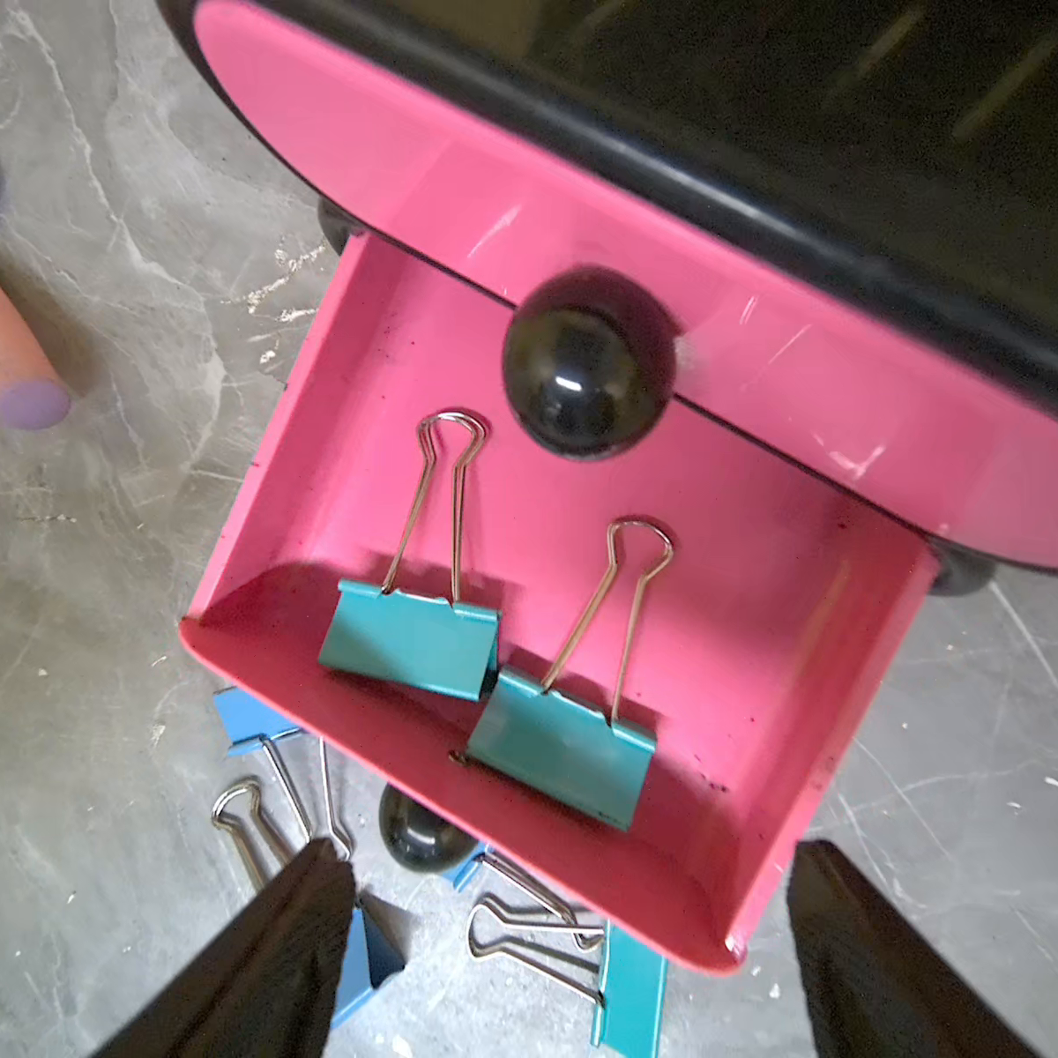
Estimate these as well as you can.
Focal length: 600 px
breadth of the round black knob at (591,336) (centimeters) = 2.8
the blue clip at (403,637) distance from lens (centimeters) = 17.7
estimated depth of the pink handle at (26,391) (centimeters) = 24.5
